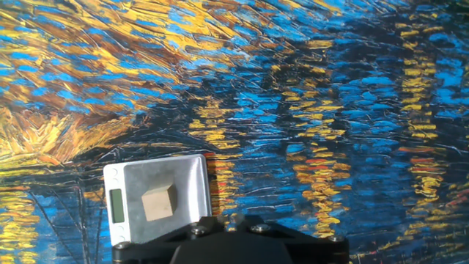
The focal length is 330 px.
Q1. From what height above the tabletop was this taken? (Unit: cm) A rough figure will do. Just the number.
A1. 41

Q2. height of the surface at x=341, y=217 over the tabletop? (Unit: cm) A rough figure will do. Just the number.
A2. 0

